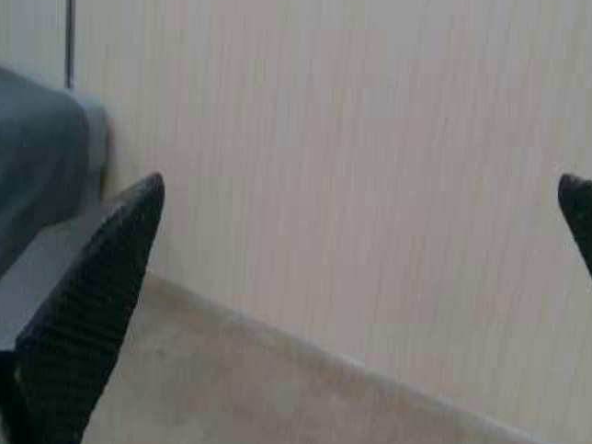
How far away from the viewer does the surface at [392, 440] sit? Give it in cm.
77.5

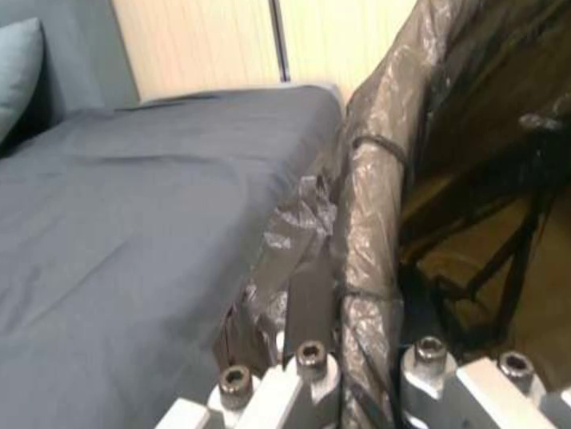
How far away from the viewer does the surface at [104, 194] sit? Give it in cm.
62.4

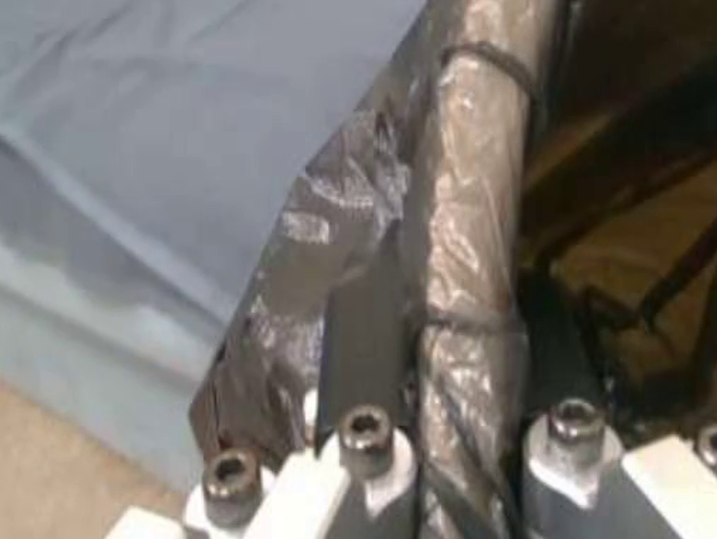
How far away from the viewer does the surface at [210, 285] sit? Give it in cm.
35.5

